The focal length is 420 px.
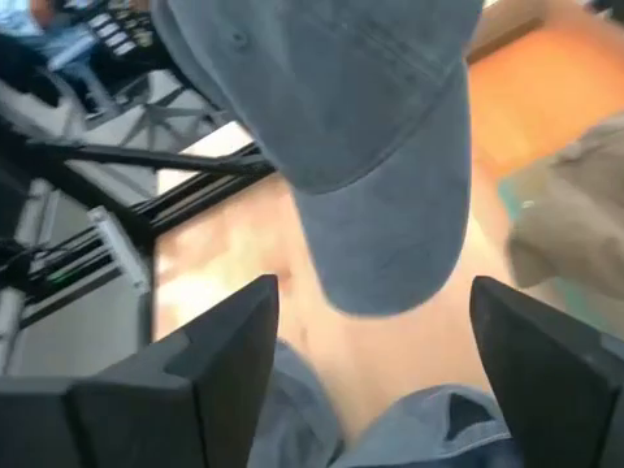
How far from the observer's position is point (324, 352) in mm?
480

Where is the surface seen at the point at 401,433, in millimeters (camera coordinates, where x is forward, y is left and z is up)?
(332, -71, -159)

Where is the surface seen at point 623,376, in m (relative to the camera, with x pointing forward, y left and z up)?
(0.058, -0.045, -0.021)

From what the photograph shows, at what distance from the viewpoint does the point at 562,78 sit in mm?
512

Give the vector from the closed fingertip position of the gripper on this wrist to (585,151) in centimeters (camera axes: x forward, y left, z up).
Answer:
(21.4, -20.1, 8.4)

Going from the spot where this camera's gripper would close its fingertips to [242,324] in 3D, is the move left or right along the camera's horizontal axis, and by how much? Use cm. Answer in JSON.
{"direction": "left", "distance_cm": 2.9}

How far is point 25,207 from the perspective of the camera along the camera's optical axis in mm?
2616

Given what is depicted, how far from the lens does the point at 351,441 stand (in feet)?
1.364

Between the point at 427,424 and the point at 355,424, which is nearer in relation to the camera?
the point at 427,424

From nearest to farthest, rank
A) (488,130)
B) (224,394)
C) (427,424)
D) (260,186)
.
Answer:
(224,394) < (427,424) < (488,130) < (260,186)

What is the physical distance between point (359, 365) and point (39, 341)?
7.189 feet

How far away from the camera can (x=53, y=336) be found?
2087 millimetres

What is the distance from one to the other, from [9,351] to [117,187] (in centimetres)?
201.3

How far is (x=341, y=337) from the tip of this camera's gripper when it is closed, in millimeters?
385

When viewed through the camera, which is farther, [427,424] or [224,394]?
[427,424]

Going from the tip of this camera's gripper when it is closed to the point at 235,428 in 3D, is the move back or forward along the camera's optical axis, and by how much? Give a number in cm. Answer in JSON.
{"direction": "back", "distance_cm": 3.2}

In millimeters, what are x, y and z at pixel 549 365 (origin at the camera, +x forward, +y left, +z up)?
(72, -42, -23)

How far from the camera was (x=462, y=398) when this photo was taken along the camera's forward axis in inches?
13.20

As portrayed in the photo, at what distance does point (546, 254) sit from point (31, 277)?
822 millimetres

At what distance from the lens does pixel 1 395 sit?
0.121 feet

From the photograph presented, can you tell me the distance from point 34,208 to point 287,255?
8.721ft

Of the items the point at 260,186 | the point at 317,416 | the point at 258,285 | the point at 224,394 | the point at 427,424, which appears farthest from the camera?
the point at 260,186

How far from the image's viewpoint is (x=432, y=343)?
0.426 meters

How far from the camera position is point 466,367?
0.398m

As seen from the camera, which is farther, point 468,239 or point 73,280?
point 73,280

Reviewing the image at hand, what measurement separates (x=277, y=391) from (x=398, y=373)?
127 mm
